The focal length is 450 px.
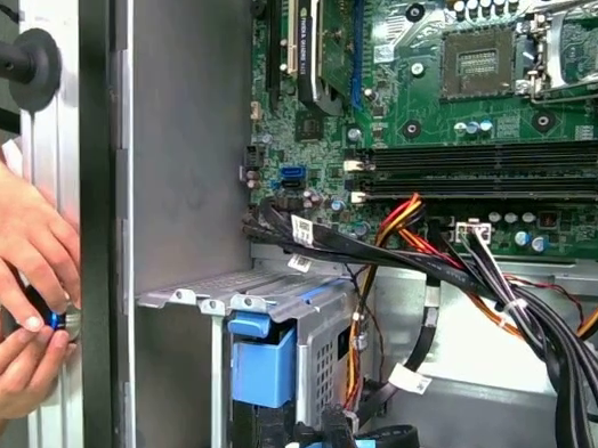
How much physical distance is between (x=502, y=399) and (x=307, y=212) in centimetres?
18.0

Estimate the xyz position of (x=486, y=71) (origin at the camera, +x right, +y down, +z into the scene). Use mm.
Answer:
(113, -92, 283)

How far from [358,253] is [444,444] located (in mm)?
169

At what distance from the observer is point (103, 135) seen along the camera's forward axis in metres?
0.20

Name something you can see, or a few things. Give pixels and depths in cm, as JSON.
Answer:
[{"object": "disk", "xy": [265, 363], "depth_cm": 19.0}, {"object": "motherboard", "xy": [457, 98], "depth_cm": 28.9}, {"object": "case wall", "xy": [184, 132], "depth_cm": 27.3}, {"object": "person", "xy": [17, 236], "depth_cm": 40.0}]

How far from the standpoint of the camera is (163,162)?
255 millimetres

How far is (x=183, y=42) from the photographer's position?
267 mm

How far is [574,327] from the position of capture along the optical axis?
28.0cm

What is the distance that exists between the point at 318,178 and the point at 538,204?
0.452 feet

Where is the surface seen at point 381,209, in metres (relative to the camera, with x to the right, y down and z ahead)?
(0.055, -0.010, 0.309)

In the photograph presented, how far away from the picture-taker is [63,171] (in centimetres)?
44.7

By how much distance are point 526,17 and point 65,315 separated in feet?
1.45

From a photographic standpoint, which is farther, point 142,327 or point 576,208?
point 576,208

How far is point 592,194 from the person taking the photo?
253 millimetres

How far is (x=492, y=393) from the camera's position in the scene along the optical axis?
0.30 metres

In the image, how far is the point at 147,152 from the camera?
242mm

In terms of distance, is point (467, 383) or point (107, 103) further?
point (467, 383)

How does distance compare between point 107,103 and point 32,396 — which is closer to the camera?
point 107,103
